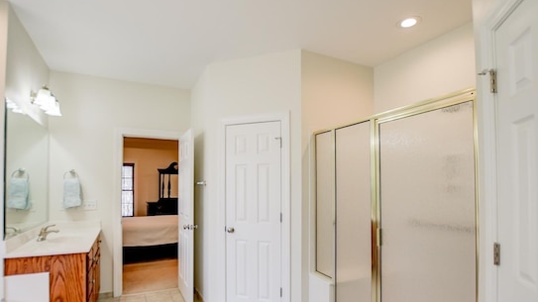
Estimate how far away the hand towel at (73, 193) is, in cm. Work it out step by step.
Endpoints: (71, 178), (72, 207)
Real span ≈ 34.8 cm
Span in the image = √((72 − 71)² + (207 − 178)²) = 29 px
Focal length ≈ 280 px
Distance = focal length × real span ÷ span in the image = 280 × 34.8 ÷ 29 = 336.0 cm
